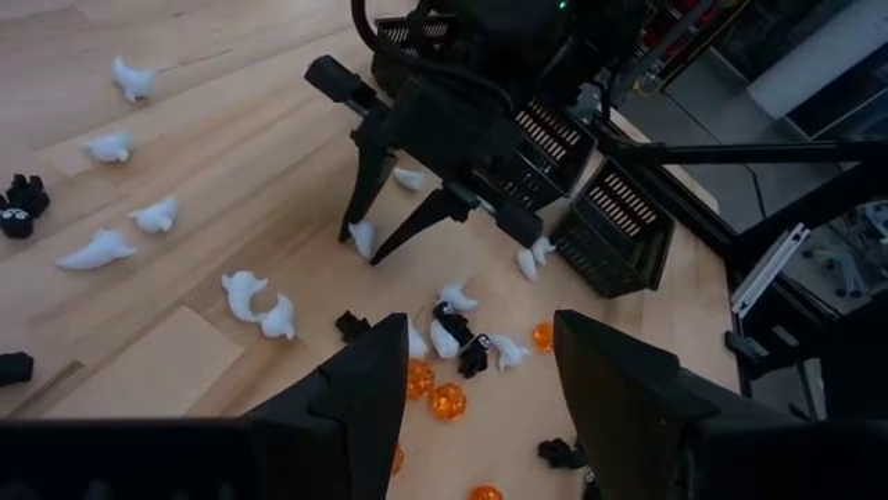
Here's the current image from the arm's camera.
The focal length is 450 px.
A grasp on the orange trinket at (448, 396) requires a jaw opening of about 0.023 m.
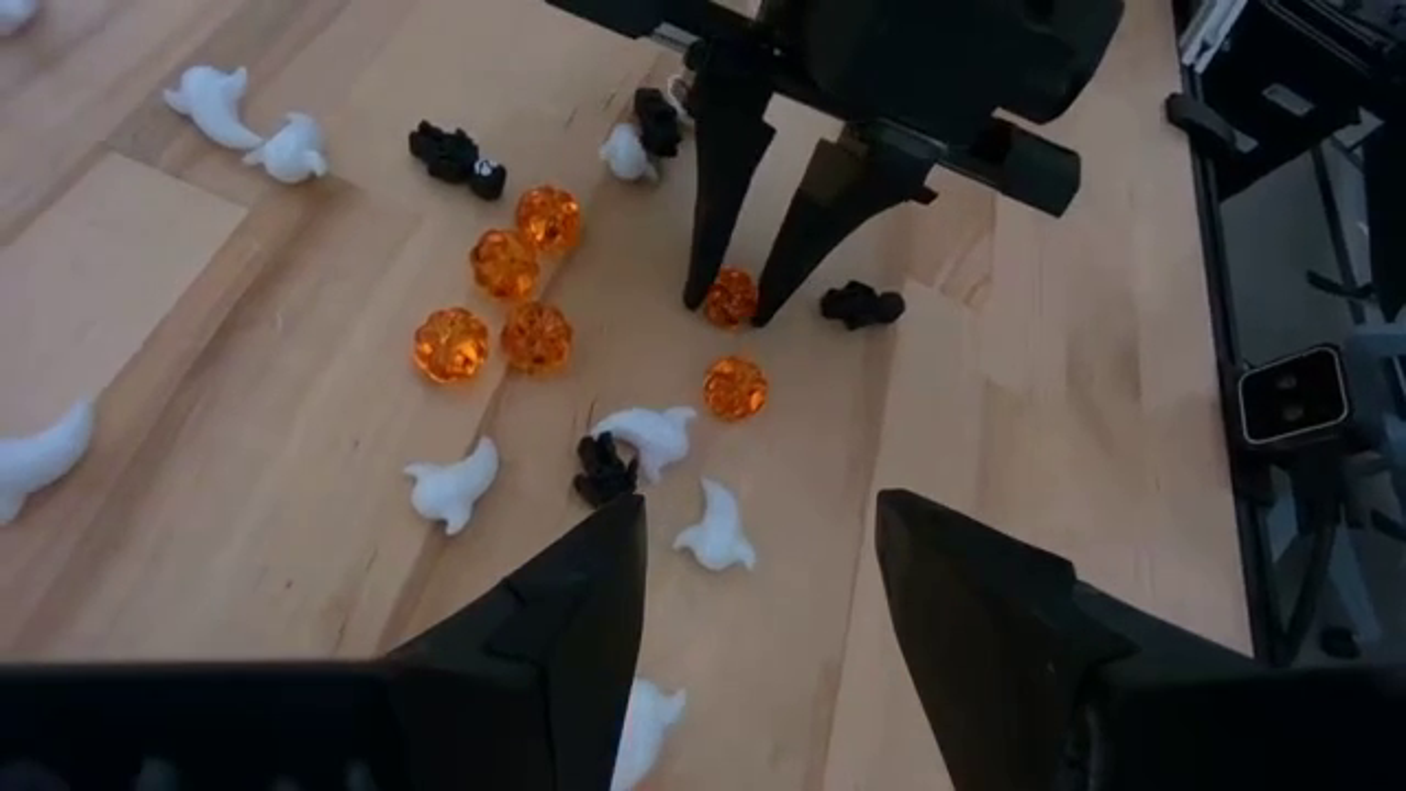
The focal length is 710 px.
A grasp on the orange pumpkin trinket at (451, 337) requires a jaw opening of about 0.022 m.
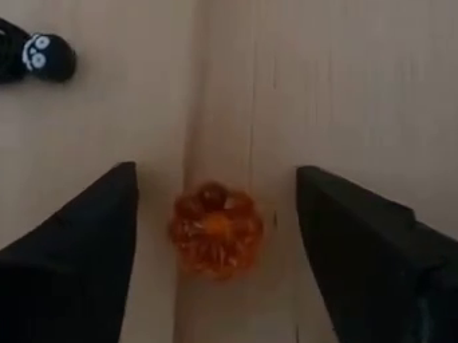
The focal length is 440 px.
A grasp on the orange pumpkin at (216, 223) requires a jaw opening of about 0.022 m.
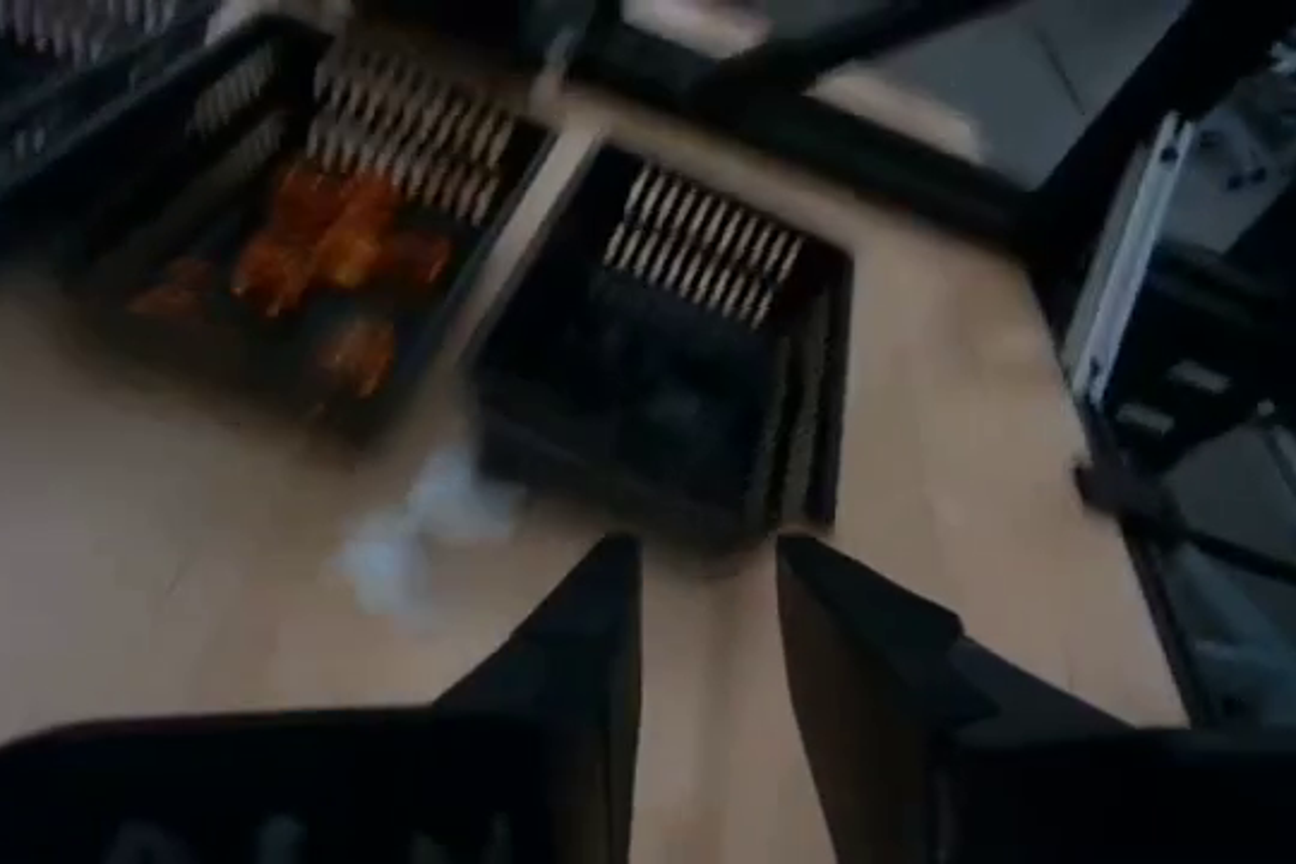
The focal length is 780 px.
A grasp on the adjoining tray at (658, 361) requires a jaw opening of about 0.109 m.
